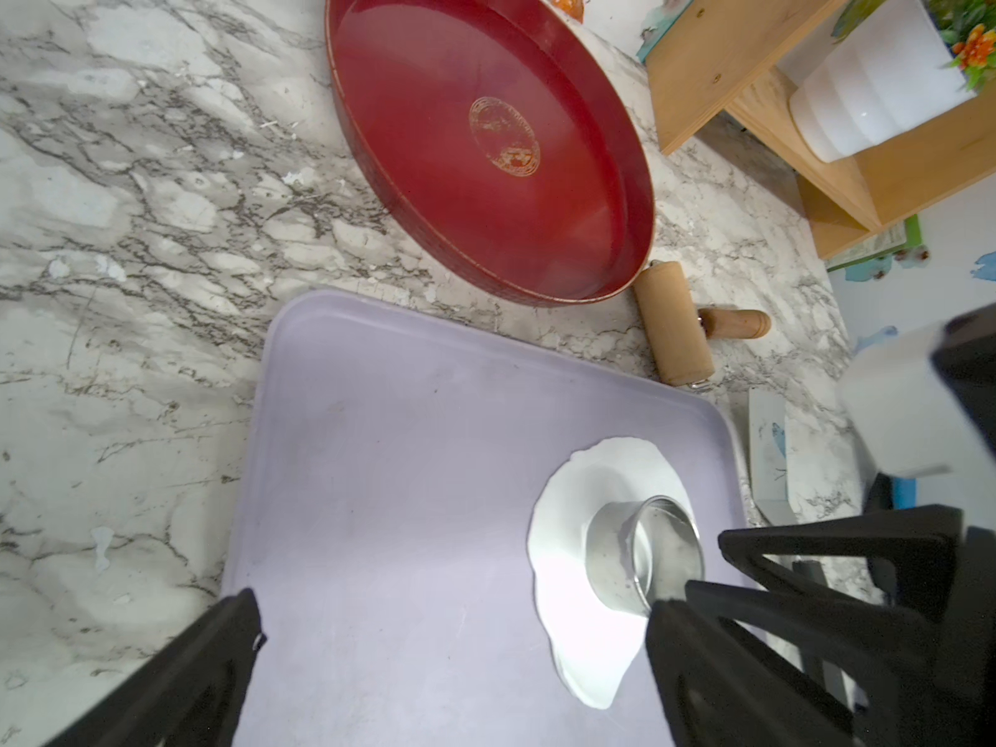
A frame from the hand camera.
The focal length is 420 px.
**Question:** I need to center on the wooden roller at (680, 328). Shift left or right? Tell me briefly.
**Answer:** Should be right.

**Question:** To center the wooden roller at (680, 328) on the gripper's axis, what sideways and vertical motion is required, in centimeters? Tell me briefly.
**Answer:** It's 18.7 cm right and 3.1 cm down.

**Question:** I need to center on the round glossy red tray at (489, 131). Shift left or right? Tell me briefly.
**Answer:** Should be right.

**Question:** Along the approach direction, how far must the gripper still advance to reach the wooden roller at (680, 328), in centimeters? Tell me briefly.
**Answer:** 26.1 cm forward.

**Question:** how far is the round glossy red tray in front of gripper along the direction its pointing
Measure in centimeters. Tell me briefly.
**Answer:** About 32.4 cm.

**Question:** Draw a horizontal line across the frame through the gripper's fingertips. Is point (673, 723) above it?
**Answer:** No.

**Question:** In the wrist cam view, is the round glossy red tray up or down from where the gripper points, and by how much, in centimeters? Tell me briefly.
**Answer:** It's 10.4 cm up.

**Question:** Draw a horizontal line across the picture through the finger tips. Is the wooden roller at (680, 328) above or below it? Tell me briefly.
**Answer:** In the picture, the wooden roller at (680, 328) is above the finger tips.

